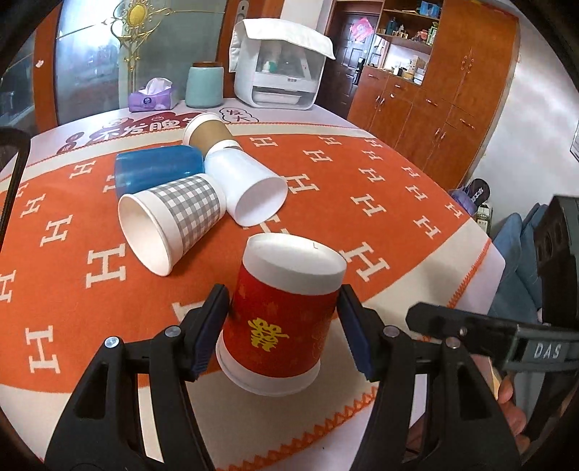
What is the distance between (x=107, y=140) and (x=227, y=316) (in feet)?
1.544

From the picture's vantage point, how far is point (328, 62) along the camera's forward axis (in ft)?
9.601

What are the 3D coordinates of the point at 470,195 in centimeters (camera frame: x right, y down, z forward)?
(170.6, -29.7, 147.9)

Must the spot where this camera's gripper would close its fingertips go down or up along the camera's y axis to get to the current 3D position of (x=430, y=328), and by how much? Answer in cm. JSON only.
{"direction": "down", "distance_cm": 2.3}

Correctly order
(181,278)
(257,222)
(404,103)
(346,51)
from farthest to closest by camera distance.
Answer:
(346,51), (404,103), (257,222), (181,278)

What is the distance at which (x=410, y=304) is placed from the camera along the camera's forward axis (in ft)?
0.666

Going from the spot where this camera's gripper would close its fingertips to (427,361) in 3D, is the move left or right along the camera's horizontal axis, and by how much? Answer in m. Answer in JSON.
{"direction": "right", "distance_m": 0.053}

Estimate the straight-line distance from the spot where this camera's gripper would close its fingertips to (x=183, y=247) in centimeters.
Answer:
8.6

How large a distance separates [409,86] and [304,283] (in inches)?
90.72

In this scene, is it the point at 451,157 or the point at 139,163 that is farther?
the point at 451,157

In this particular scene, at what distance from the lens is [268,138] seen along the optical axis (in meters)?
0.429

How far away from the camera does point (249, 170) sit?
0.214 meters

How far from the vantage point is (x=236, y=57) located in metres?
0.562

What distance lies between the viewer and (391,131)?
1.901 meters

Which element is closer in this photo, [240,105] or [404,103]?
[240,105]

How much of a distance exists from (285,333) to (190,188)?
139mm

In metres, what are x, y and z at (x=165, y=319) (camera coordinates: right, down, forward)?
(-0.093, 0.072, 0.146)

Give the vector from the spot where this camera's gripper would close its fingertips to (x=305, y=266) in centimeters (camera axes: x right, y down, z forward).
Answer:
(1.0, -1.8, -3.3)

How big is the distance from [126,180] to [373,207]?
328 mm

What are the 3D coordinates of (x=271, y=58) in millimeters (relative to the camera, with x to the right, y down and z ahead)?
(-36, -499, 514)

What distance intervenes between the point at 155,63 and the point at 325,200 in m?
0.733

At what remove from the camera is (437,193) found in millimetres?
446

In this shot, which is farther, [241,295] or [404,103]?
[404,103]

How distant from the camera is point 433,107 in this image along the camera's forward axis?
4.654 ft

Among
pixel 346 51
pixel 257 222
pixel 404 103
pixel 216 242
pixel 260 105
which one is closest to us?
pixel 216 242

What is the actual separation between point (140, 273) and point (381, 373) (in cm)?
19.5

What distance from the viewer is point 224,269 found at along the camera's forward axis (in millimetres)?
193
